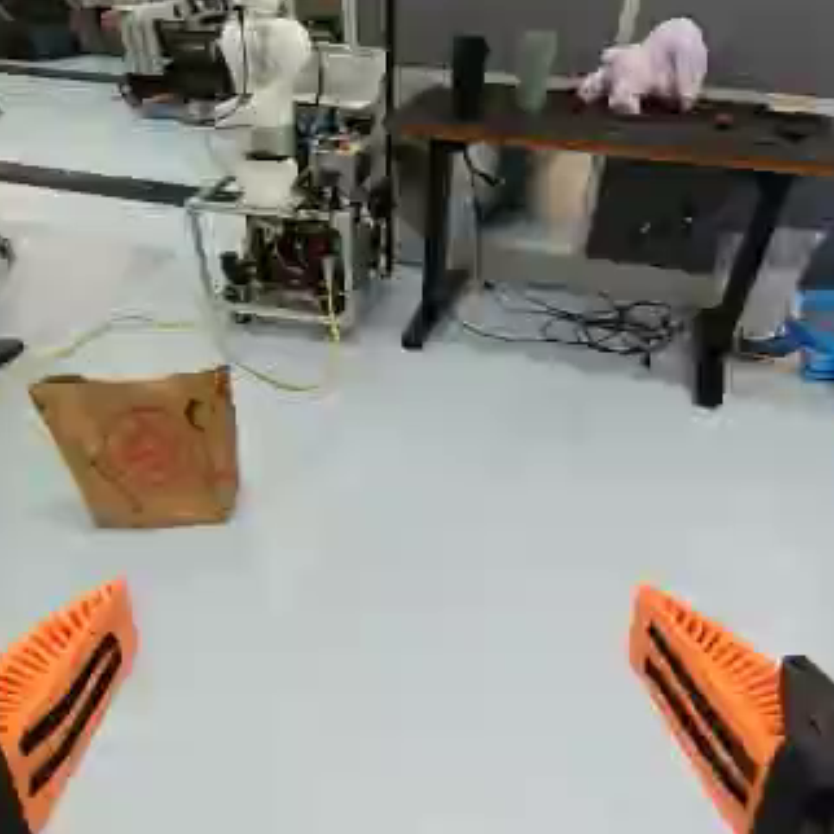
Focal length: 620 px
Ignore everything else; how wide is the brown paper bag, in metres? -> ~0.35 meters
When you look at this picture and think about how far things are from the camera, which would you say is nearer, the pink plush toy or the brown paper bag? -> the brown paper bag
